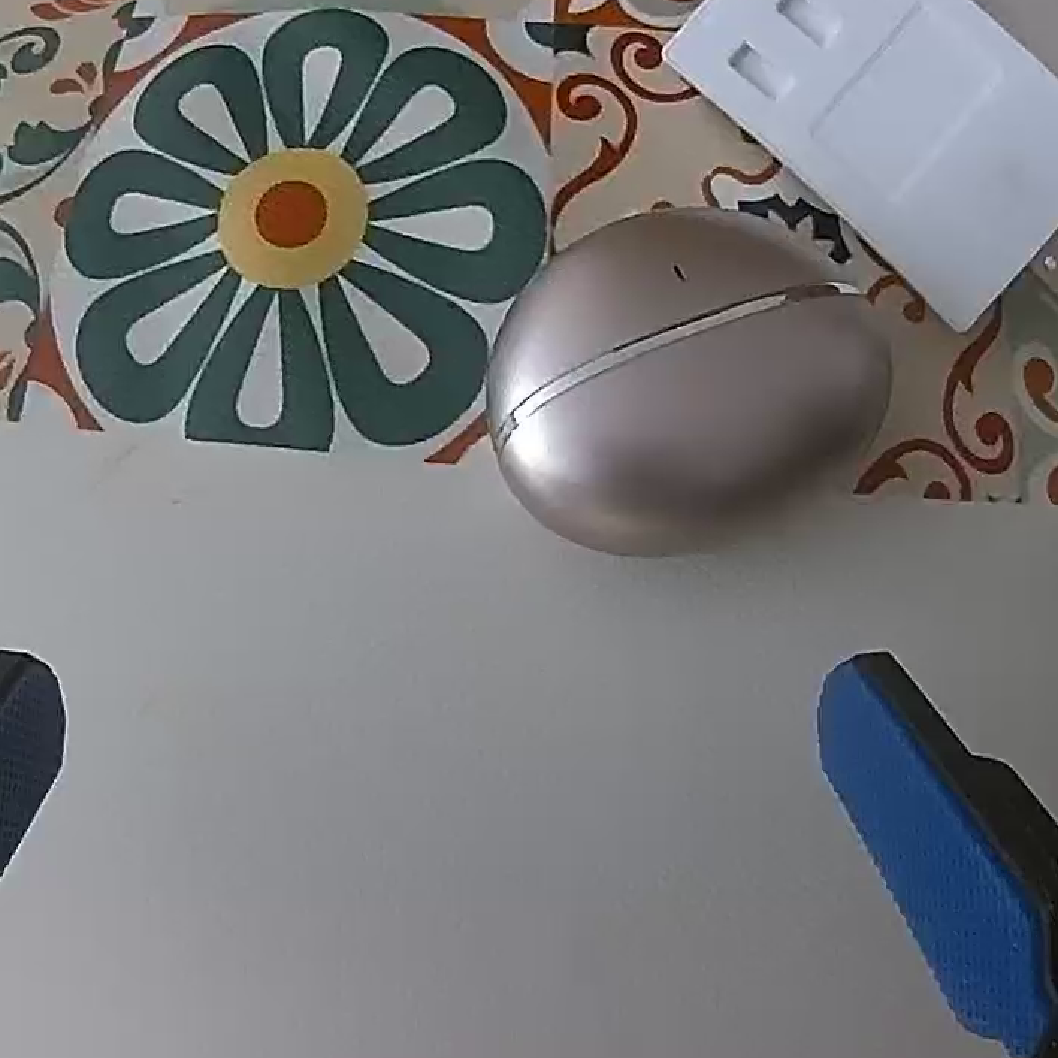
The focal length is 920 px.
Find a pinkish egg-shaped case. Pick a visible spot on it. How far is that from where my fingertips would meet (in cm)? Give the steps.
Where the fingertips would meet: pixel (439, 638), depth ≈ 13.1 cm
Pinkish egg-shaped case: pixel (689, 384), depth ≈ 12.3 cm
Ahead = object depth - fingertip depth = 12.3 - 13.1 = -0.8 cm
Right of the fingertips ≈ 3.4 cm
Down from the fingertips ≈ -3.7 cm
Straight-line distance = √(ahead² + right² + down²) = √((-0.8)² + 3.4² + (-3.7)²) = 5.1 cm
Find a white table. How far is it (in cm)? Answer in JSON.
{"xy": [301, 877], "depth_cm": 13.1}
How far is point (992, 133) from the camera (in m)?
0.134
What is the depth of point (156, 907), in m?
0.130
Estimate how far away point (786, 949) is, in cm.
12.4
